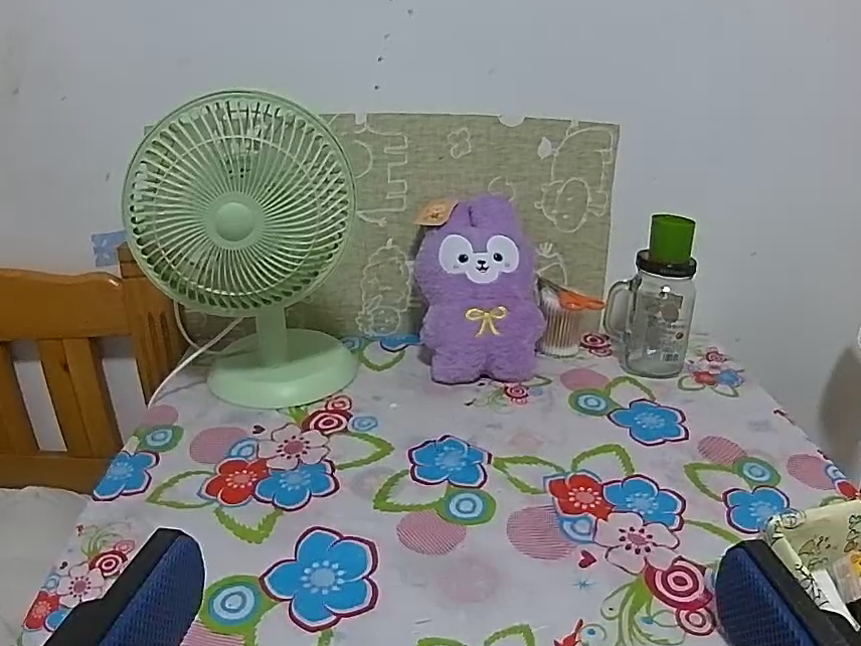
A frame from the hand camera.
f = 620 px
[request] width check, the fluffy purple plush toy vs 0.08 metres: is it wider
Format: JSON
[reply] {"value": true}
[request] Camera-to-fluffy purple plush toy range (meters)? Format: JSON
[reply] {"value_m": 0.676}
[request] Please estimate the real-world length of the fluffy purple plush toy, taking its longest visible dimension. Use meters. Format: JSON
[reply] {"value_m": 0.222}
